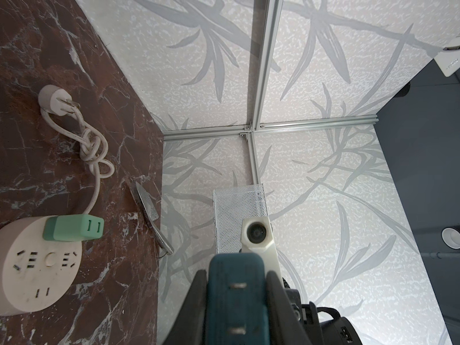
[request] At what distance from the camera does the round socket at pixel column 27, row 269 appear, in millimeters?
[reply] 212mm
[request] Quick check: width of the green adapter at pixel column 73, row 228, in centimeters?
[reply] 3.2cm
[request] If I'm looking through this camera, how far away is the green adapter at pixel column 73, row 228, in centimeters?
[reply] 23.5cm
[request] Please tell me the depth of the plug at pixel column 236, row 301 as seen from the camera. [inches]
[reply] 3.2in
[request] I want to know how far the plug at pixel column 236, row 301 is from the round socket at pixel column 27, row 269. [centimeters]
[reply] 27.2cm
